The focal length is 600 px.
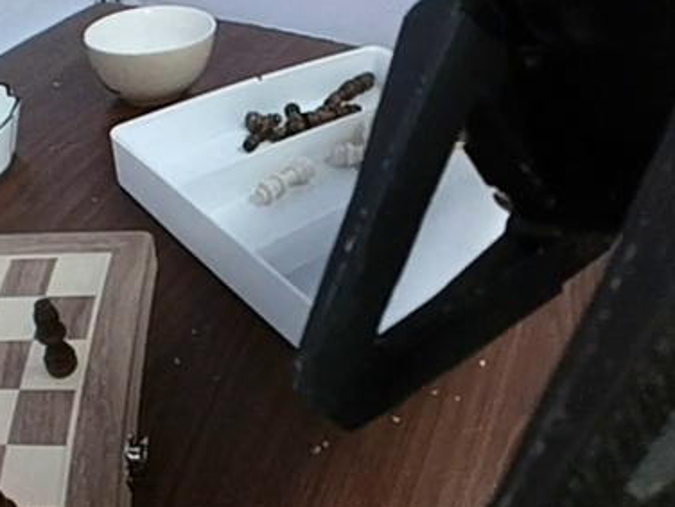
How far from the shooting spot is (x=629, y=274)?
0.169 feet

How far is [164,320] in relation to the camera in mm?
333

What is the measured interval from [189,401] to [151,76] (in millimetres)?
293

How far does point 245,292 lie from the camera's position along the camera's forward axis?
0.337 metres

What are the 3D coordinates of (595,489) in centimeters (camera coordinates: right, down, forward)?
(2.4, 2.2, 5.1)

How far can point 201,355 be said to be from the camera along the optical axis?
0.316 meters

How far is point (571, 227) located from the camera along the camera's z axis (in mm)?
120

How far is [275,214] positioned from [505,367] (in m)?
0.181

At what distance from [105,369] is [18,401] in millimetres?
46

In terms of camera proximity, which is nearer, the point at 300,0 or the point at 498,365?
the point at 498,365

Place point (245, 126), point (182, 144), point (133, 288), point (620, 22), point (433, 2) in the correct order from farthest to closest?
1. point (245, 126)
2. point (182, 144)
3. point (133, 288)
4. point (433, 2)
5. point (620, 22)

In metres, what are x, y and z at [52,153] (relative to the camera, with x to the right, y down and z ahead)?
(-0.231, -0.084, 0.453)

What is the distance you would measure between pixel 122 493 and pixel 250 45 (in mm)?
511

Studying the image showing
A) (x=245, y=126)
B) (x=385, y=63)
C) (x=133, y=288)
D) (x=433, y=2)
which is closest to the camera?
(x=433, y=2)

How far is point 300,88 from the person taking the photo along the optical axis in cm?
51.0

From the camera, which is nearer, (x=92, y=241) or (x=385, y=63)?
(x=92, y=241)

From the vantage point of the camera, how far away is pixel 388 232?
0.097m

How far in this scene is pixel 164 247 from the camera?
378 millimetres

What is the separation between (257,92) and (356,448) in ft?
1.014

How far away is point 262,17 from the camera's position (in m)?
0.740

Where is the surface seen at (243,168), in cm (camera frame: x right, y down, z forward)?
(-6.4, -5.7, 40.2)

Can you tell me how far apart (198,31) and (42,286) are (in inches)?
12.13

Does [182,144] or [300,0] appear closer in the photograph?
[182,144]
